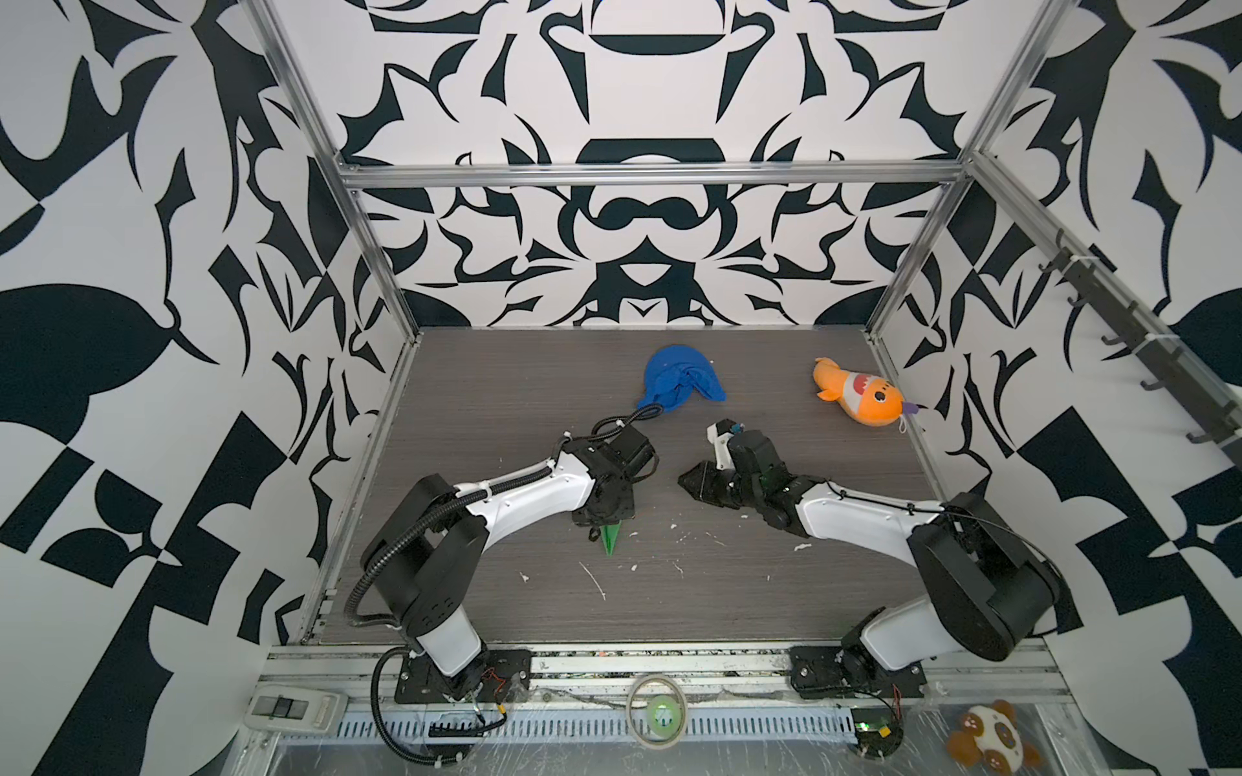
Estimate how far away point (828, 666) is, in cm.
75.5
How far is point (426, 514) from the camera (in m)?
0.515
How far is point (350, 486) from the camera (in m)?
1.025
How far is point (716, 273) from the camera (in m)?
1.174
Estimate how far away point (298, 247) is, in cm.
88.0
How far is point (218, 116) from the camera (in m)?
0.699
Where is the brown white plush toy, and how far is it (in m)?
(990, 736), 0.682 m
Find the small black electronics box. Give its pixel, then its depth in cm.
(879, 732), 71.6 cm
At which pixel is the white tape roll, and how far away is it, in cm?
(629, 720), 70.3 cm
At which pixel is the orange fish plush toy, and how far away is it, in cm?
(872, 399), 99.8 cm
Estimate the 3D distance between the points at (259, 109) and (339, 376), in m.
0.476
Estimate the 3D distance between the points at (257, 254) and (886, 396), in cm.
115.4
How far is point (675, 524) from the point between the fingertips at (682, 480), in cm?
8.5
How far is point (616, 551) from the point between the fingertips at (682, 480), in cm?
17.2
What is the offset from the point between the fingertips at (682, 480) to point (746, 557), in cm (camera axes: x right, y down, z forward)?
11.2, 13.1, -3.1
